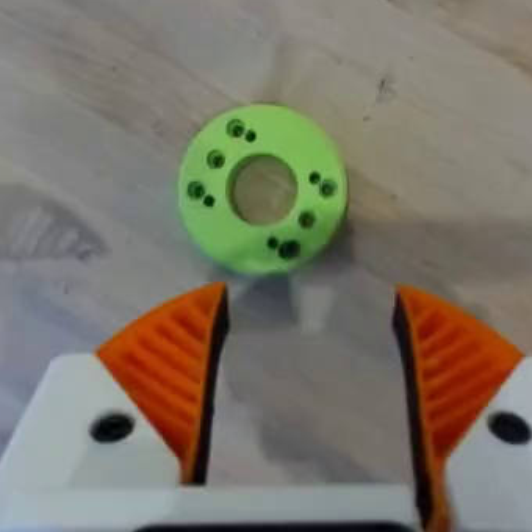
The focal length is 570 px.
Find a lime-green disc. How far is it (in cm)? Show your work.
Position in the image: (258, 132)
Endpoints: (262, 105), (262, 273)
Size in the image = 273 − 105 = 168 px
Real size ≈ 8.7 cm
Depth = focal length × real size ÷ size in the image = 570 × 8.7 ÷ 168 = 29.5 cm
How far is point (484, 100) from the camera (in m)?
0.315
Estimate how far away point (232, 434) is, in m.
0.325
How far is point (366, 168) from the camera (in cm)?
31.8
